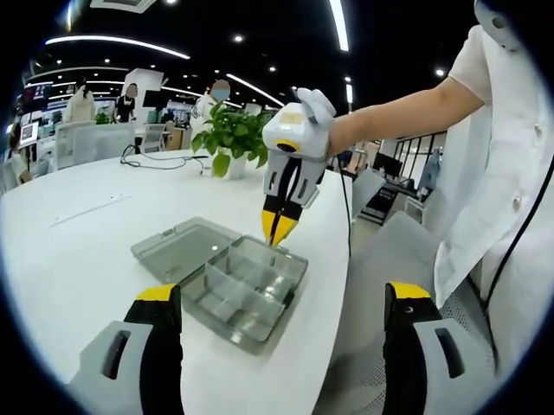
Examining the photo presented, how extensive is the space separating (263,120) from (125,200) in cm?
57.4

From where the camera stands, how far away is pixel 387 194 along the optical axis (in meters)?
2.658

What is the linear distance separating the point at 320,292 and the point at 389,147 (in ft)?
20.314

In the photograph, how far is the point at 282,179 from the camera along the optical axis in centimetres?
24.4

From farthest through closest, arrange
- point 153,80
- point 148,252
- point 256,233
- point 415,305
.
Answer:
1. point 153,80
2. point 256,233
3. point 148,252
4. point 415,305

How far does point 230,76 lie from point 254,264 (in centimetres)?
545.4

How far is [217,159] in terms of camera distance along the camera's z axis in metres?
0.626

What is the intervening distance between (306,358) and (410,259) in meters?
0.206

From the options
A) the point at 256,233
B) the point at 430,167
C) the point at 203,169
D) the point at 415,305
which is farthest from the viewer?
the point at 430,167

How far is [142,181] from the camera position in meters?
0.496

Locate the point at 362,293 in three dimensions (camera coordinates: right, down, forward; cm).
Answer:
(13.6, 14.7, 25.9)

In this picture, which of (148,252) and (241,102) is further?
(241,102)

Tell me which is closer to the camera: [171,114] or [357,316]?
[357,316]

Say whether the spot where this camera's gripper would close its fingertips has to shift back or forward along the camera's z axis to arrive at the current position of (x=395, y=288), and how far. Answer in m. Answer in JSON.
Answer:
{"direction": "back", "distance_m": 0.026}

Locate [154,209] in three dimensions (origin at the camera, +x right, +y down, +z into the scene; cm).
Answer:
(-30.8, 0.9, 36.6)

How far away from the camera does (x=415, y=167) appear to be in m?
3.798

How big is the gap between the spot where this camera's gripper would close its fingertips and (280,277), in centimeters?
17.7

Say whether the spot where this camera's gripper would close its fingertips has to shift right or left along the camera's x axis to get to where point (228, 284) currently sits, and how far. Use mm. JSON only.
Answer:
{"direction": "left", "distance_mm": 67}

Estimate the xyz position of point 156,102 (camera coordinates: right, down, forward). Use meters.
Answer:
(-2.438, -2.027, 2.502)

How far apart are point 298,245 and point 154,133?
2914 mm

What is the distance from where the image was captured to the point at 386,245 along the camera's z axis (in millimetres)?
299

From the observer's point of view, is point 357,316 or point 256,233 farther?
point 256,233

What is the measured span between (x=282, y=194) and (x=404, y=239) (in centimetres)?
22.7

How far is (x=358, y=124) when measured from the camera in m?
0.230

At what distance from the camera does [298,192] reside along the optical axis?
233 millimetres

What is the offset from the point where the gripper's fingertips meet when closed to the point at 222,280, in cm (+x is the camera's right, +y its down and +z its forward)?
(-7.5, 3.2, 8.6)

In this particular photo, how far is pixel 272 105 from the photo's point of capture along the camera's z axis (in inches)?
202.85
